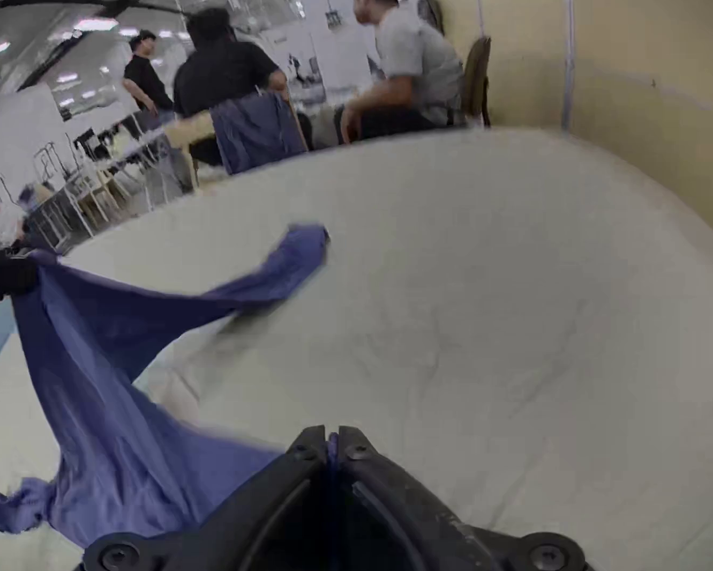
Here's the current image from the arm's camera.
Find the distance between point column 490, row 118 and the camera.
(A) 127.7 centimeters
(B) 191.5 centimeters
(B)
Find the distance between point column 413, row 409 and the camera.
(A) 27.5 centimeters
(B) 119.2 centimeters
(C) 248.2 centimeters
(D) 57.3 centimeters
(A)
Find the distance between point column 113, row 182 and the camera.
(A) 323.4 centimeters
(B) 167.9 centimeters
(A)
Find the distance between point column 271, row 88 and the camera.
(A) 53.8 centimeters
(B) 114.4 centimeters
(B)
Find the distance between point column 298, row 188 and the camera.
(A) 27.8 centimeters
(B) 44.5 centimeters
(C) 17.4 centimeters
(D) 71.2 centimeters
(D)
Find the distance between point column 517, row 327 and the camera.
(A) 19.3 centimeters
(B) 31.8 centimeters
(B)
